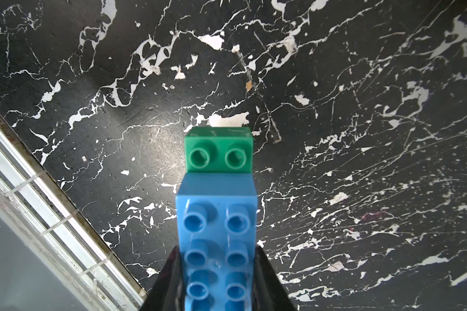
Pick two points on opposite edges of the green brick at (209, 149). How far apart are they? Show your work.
Actual size: about 3.0 cm
Edges: (184, 149), (252, 150)
Size in the image = sqrt((252 - 184)^2 + (150 - 149)^2) = 68 px
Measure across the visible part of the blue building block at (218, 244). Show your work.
Actual size: about 3.1 cm
Edges: (179, 244), (255, 244)
Size in the image = 255 - 179 = 76 px
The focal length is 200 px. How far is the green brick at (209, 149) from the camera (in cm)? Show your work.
Distance = focal length * actual size / size in the image = 200 * 3.0 / 68 = 8.8 cm
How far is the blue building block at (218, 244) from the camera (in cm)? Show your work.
Distance = focal length * actual size / size in the image = 200 * 3.1 / 76 = 8.2 cm
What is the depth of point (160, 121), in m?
0.21
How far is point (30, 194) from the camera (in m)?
0.25
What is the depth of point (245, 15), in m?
0.17
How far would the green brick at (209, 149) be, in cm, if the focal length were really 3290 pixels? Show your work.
Distance = focal length * actual size / size in the image = 3290 * 3.0 / 68 = 145.1 cm
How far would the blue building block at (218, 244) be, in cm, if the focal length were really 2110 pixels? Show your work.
Distance = focal length * actual size / size in the image = 2110 * 3.1 / 76 = 86.1 cm
